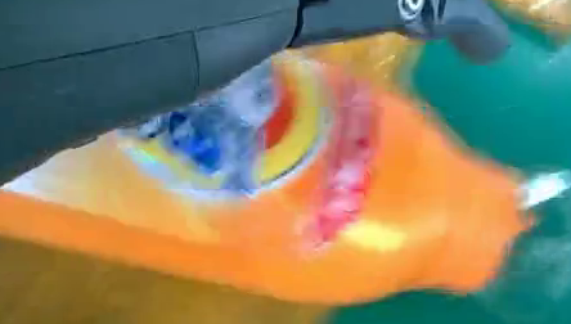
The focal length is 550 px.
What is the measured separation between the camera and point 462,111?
29.0 cm

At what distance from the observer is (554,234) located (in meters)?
0.27

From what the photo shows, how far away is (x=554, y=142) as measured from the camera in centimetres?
29.2

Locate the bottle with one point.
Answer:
(323,212)

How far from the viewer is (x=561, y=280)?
254mm

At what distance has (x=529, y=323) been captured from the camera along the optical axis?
0.24 meters
